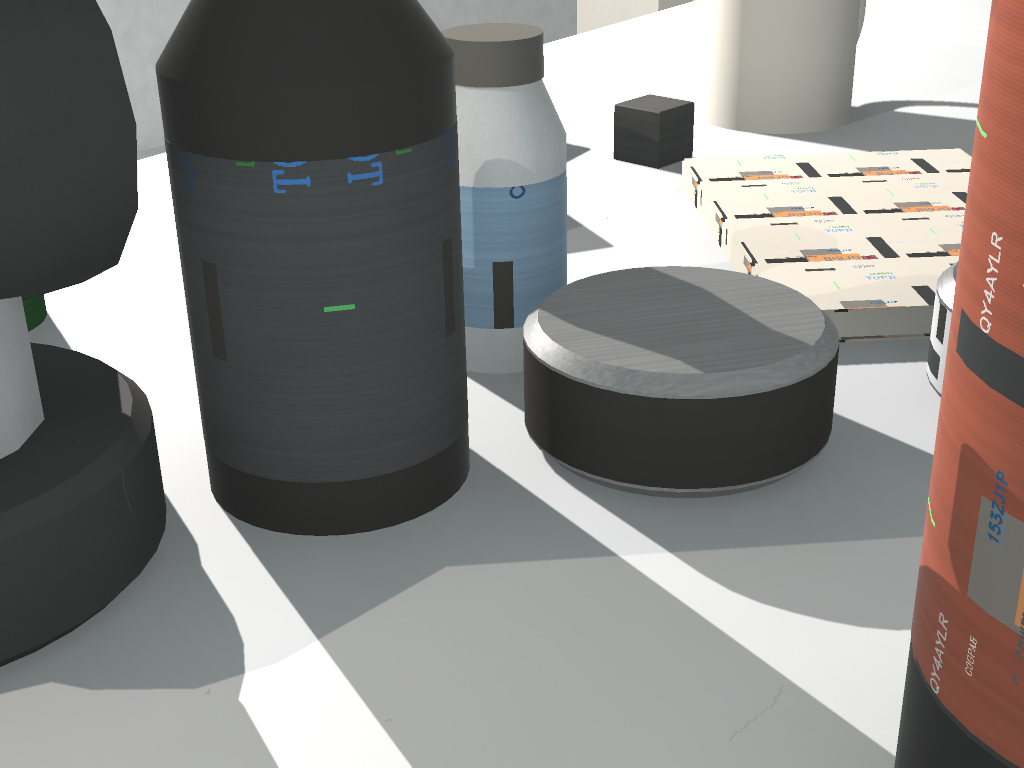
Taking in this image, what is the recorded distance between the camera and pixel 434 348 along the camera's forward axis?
322mm

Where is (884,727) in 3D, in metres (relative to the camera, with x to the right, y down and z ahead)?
(0.072, 0.067, 0.259)

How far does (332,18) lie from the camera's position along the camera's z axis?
0.286 metres

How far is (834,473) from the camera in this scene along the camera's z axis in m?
0.352

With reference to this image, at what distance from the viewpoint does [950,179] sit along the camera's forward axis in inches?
21.72

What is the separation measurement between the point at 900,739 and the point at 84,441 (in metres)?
0.184

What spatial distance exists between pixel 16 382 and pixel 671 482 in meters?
0.157

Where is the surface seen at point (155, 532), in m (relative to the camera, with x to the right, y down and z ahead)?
(-0.084, 0.035, 0.315)

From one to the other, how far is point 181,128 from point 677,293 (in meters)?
0.147

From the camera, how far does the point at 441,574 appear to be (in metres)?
0.311

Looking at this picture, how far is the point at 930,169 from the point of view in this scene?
0.566 metres

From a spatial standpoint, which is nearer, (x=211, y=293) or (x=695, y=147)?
(x=211, y=293)

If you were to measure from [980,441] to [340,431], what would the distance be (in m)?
0.170

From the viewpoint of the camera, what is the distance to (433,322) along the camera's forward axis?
0.320 meters

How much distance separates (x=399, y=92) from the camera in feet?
0.956

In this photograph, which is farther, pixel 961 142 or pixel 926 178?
pixel 961 142

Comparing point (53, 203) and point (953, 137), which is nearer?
point (53, 203)
